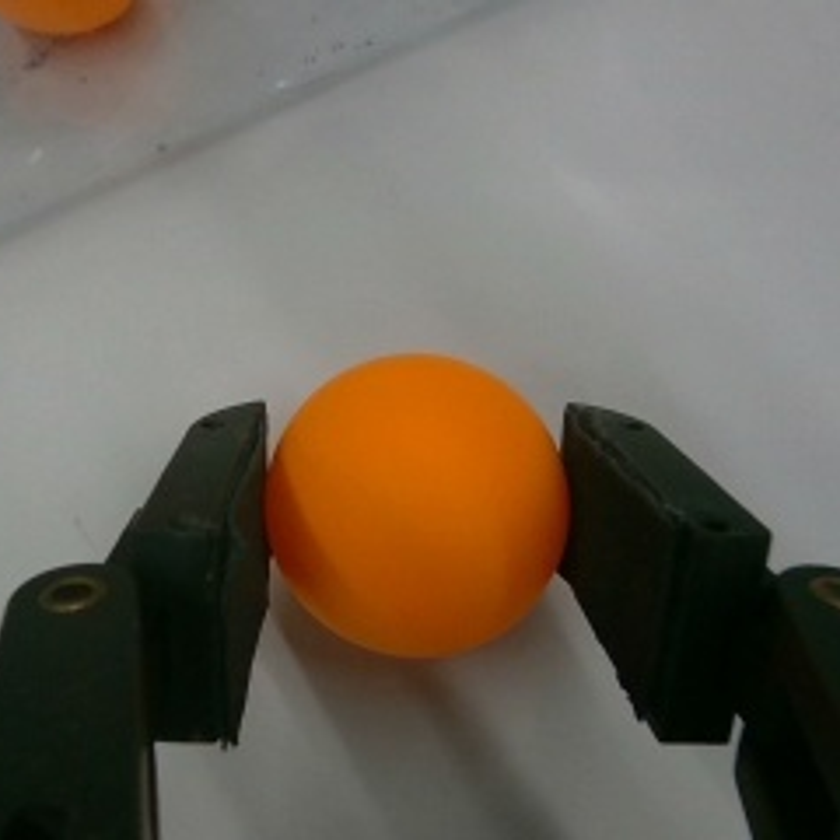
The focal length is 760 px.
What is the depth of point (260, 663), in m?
0.112
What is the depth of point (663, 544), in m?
0.071
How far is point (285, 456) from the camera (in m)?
0.088
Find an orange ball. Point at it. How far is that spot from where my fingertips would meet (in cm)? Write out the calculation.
Where the fingertips would meet: pixel (412, 463), depth ≈ 11.2 cm
Orange ball: pixel (418, 495), depth ≈ 8.1 cm
Forward = object depth - fingertip depth = 8.1 - 11.2 = -3.1 cm
Right of the fingertips ≈ -0.2 cm
Down from the fingertips ≈ 0.2 cm
Straight-line distance = √(forward² + right² + down²) = √((-3.1)² + (-0.2)² + 0.2²) = 3.1 cm
